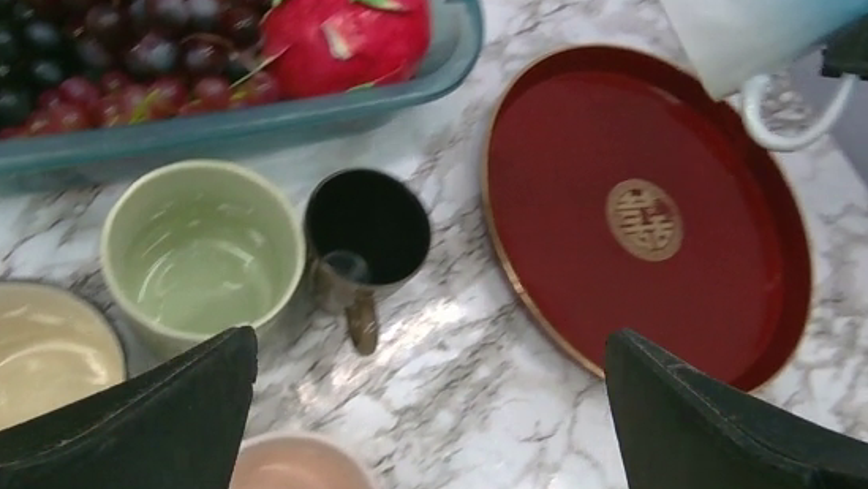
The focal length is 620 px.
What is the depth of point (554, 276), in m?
0.444
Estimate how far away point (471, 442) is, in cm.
38.5
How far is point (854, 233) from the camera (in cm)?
59.0
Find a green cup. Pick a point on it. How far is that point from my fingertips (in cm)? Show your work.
Where the fingertips would meet: at (428, 344), depth ≈ 14.9 cm
Green cup: at (200, 250), depth ≈ 35.9 cm
Ahead = object depth - fingertip depth = 35.9 - 14.9 = 21.0 cm
Right of the fingertips ≈ -14.2 cm
Down from the fingertips ≈ -2.7 cm
Total distance = √(ahead² + right² + down²) = √(21.0² + (-14.2)² + (-2.7)²) = 25.5 cm
